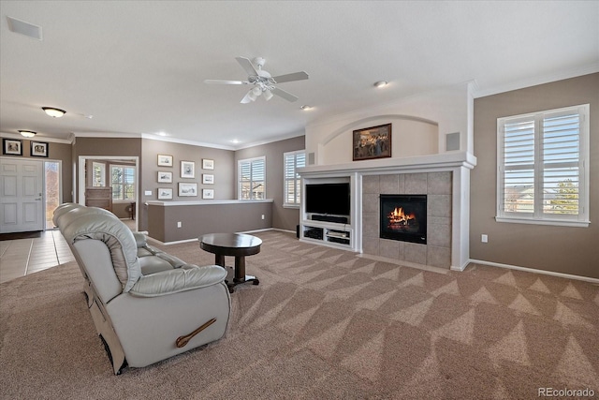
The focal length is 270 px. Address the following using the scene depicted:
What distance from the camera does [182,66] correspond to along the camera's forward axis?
3.27m

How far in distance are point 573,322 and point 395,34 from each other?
3105mm

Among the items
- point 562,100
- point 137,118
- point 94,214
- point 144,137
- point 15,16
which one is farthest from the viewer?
point 144,137

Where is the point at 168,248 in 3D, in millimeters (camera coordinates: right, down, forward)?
(-2558, 954, 5199)

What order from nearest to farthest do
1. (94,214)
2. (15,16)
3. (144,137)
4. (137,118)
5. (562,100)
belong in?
(94,214) → (15,16) → (562,100) → (137,118) → (144,137)

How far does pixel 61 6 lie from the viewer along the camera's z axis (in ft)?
7.23

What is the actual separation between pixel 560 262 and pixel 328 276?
3099 mm

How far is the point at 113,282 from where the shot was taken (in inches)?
60.9

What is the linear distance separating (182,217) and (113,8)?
4.25m

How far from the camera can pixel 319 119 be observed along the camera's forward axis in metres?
5.60

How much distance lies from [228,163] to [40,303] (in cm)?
657

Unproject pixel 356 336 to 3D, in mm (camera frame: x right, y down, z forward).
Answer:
(447, 1078, 2094)

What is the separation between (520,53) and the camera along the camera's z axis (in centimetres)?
301

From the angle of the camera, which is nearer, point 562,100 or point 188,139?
point 562,100

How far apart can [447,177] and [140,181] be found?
23.0 ft

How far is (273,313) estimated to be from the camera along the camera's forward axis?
248cm

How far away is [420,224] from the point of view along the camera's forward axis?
164 inches

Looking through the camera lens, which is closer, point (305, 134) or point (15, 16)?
point (15, 16)

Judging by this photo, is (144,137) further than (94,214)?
Yes

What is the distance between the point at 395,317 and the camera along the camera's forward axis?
7.95 ft

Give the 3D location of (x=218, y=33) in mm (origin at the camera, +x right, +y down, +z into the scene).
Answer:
(-787, -1620, 2580)

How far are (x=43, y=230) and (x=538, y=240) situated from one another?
36.2 ft

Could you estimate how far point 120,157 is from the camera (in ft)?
22.8
